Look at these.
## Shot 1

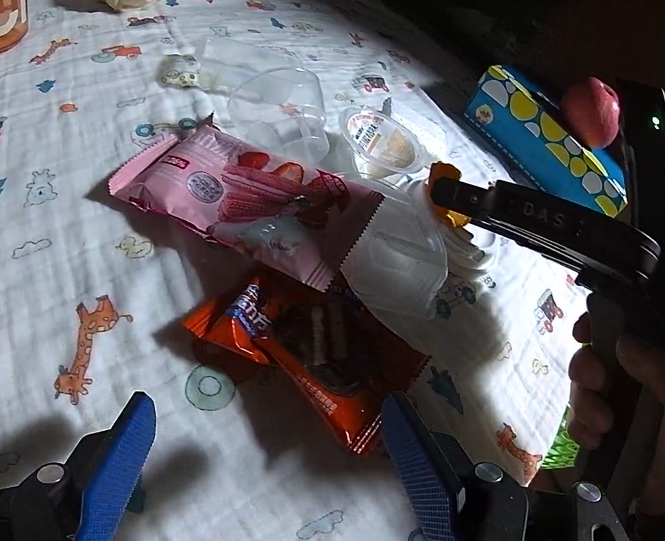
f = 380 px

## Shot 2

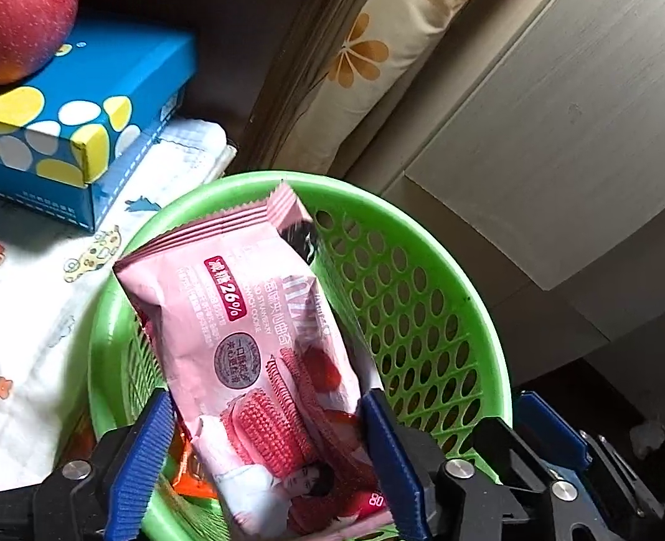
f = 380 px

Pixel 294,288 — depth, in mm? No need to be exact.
I'd estimate 127 mm.
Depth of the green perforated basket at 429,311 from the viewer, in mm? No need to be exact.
Approximately 309 mm.
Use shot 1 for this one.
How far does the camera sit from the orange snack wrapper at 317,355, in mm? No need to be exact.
Close to 158 mm.
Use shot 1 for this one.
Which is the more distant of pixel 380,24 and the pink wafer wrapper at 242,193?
That's pixel 380,24.
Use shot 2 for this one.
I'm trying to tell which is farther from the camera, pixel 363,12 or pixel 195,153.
Farther: pixel 363,12
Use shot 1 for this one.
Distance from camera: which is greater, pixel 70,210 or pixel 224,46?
It would be pixel 224,46.
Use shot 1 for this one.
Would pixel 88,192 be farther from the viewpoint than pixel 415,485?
yes
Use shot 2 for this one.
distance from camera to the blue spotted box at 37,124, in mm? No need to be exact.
Estimated at 140 mm.
